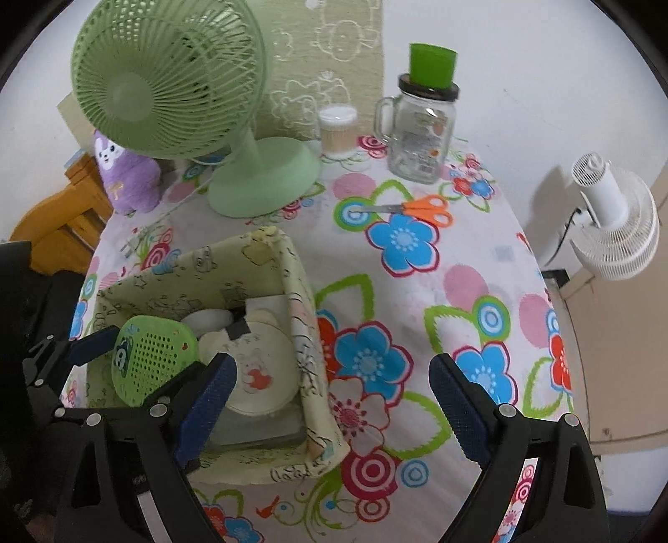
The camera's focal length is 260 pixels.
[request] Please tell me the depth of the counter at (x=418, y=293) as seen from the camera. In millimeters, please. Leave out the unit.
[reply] 248
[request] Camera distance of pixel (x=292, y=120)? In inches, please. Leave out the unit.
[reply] 14.2
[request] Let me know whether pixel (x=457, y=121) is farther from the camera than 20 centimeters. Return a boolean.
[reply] true
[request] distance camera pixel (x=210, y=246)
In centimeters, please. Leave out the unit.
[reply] 16.9
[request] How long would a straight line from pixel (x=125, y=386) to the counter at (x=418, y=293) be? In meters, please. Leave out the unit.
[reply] 0.275
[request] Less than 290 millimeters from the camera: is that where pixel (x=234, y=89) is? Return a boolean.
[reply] true
